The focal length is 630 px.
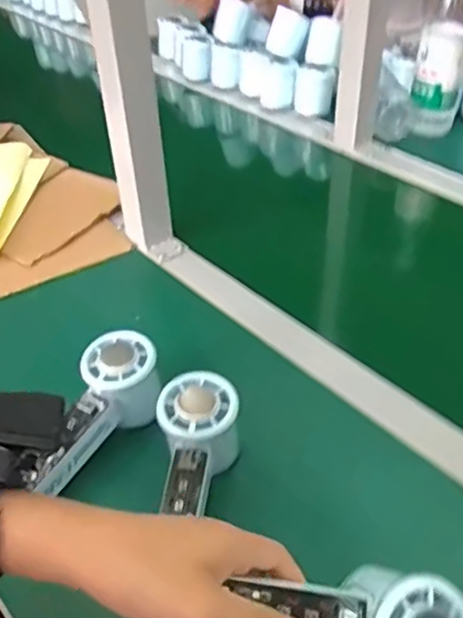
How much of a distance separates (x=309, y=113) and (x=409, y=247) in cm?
26.3

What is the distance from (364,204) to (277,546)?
0.676 m

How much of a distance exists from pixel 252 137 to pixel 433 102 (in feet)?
0.994

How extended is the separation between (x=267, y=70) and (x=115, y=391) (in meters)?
0.660

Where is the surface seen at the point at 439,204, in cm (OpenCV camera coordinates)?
(32.0, -15.7, 99.2)

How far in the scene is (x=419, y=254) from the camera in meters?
1.035

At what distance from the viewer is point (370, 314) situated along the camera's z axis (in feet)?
3.530

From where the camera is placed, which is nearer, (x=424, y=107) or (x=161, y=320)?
(x=161, y=320)

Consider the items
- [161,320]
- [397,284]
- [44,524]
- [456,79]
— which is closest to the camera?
[44,524]

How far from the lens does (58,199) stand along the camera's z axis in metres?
0.801

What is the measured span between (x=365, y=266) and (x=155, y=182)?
46.0cm

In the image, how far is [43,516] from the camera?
269mm

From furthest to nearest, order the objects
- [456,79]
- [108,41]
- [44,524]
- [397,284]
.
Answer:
[397,284]
[456,79]
[108,41]
[44,524]

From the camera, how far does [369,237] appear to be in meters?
0.992

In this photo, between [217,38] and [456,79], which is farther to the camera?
[217,38]

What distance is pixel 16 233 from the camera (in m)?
0.723

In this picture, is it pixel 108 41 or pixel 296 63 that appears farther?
pixel 296 63

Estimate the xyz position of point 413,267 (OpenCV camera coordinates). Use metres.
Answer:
(0.297, -0.066, 1.046)

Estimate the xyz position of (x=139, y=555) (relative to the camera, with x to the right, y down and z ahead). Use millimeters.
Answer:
(-41, 110, 271)

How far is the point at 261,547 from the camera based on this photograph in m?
0.329

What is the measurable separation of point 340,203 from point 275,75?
211 millimetres

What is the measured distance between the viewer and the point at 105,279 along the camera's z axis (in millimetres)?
692

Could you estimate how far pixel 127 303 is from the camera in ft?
2.285
